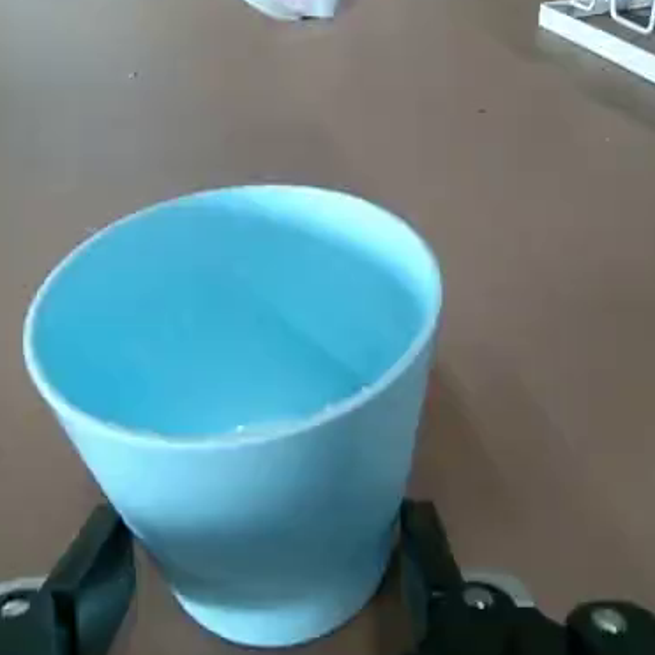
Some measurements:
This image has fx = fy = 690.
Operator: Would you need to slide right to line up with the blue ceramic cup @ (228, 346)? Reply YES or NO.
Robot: NO.
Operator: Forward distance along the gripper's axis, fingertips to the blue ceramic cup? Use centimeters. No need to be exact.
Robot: Approximately 2 centimeters.
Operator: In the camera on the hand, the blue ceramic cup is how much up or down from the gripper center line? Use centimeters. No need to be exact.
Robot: 4 centimeters up.
